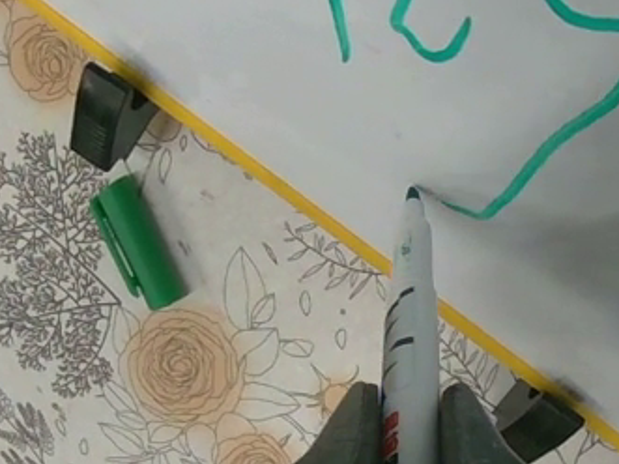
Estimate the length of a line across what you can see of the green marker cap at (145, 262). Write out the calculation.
Physical size ≈ 4.1 cm
Opposite edges: (107, 185), (167, 305)
Apparent size = √((167 - 107)² + (305 - 185)²) = 134 px
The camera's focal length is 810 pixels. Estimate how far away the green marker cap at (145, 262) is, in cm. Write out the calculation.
Distance = focal length · physical size / apparent size = 810 · 4.1 / 134 = 24.8 cm
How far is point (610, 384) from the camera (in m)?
0.20
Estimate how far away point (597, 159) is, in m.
0.15
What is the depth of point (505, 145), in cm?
16.1
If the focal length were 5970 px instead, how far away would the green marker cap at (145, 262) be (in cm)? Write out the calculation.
Distance = focal length · physical size / apparent size = 5970 · 4.1 / 134 = 182.7 cm
